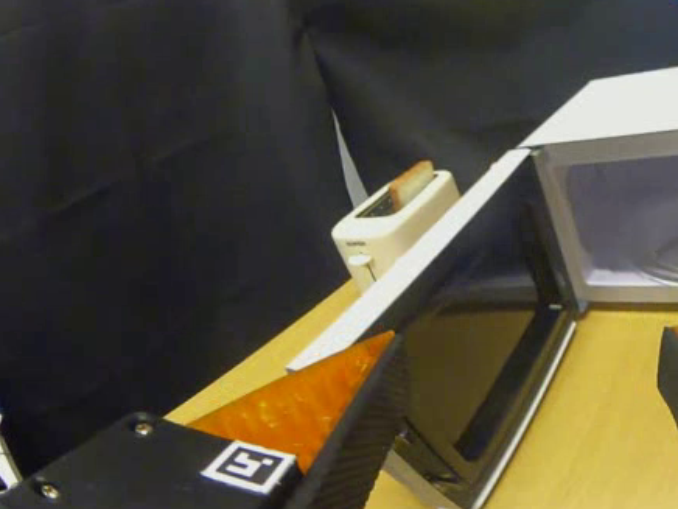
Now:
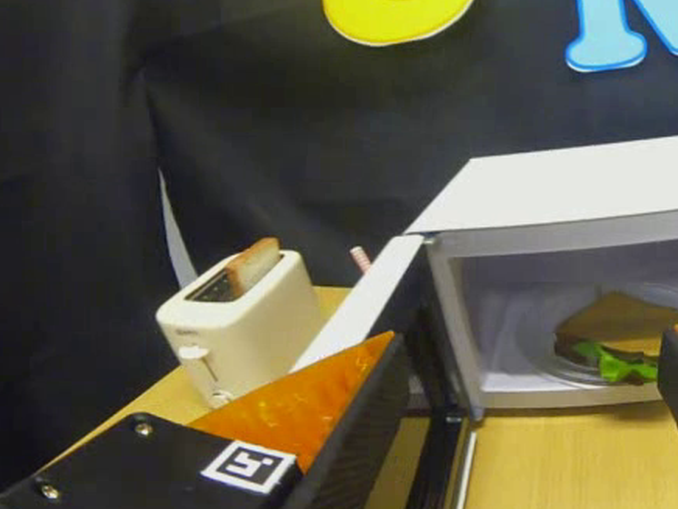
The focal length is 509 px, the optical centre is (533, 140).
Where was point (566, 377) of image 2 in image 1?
[661, 275]
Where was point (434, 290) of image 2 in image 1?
[542, 196]
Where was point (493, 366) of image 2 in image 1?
[598, 263]
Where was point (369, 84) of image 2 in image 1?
[504, 23]
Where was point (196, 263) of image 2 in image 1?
[367, 187]
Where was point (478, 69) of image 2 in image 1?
[595, 2]
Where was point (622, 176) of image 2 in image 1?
out of view
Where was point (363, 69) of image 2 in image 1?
[496, 11]
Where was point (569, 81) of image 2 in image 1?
[676, 7]
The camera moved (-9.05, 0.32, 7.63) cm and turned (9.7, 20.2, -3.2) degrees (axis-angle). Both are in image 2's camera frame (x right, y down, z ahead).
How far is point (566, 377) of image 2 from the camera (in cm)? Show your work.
In image 1: (661, 275)
Lens distortion: too large to triangulate
Depth by eye ≈ 41.3 cm
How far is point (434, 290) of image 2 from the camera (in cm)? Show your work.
In image 1: (542, 196)
Lens distortion: too large to triangulate
Depth by eye ≈ 35.7 cm
